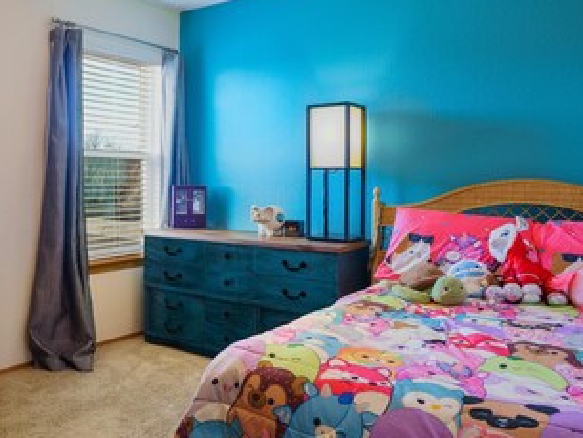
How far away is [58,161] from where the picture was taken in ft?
11.2

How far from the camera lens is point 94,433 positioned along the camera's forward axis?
104 inches

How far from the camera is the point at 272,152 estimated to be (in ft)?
14.0

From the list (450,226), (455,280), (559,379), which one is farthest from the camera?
(450,226)

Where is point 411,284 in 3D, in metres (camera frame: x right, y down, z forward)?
(0.54, 0.30, 2.97)

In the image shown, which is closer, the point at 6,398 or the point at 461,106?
the point at 6,398

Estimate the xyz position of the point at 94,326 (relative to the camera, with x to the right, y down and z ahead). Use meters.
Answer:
(-1.35, 0.73, 3.79)

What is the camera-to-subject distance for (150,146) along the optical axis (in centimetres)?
438

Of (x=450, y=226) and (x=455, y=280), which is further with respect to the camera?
(x=450, y=226)

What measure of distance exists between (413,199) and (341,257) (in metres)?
0.67

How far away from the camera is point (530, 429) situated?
5.06ft

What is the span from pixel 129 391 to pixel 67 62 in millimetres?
2067

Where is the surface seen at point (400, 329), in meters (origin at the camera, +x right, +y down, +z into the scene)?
(0.37, 0.40, 2.30)

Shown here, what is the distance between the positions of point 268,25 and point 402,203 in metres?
1.60

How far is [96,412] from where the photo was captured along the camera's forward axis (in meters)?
2.88

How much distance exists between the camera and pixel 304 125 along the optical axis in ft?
13.6

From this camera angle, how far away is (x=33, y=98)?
11.0 ft

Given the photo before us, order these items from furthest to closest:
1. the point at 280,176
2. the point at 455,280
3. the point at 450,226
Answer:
the point at 280,176 > the point at 450,226 > the point at 455,280

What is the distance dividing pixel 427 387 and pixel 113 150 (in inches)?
119

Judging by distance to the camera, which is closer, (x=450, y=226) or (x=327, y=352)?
(x=327, y=352)

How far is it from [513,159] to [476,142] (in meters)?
0.21

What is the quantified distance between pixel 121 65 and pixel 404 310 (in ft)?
8.93

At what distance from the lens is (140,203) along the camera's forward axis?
4383 millimetres
